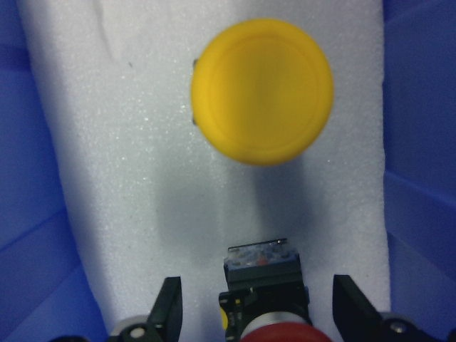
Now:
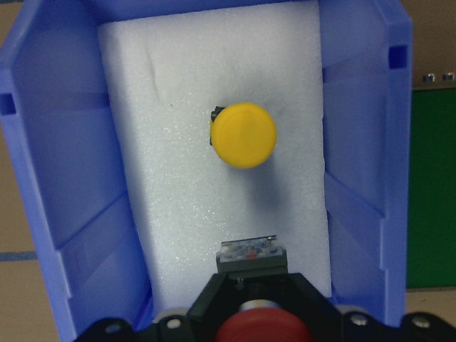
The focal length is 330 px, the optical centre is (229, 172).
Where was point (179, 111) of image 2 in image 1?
[144, 74]
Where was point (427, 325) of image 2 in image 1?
on the gripper
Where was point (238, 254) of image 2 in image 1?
moved
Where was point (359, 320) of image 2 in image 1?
on the gripper
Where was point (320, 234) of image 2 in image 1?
[377, 270]
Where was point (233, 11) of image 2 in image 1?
out of view
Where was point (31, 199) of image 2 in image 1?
out of view
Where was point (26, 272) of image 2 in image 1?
out of view
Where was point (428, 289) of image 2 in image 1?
out of view
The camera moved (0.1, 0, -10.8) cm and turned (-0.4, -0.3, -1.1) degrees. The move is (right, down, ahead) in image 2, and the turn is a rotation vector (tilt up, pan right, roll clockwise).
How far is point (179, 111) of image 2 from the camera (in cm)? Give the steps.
Match in image 1: (144, 74)
Lens distortion: small
Without the rotation = (144, 74) rotated by (0.4, 0.3, 1.1) degrees = (148, 70)
Disparity in y = 70 - 111 = -41 px
Pixels from centre = 70 - 172 = -102 px
Depth = (focal length × move down - pixels from centre × move ahead) / disparity = (330 × 0 - (-102) × (-10.8)) / (-41) = (0 - 1101.6) / (-41) = -1101.6 / (-41) = 26.9 cm
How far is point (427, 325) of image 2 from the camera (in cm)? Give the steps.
Match in image 1: it moves with the camera, so can't triangulate
Depth ≈ 10.4 cm
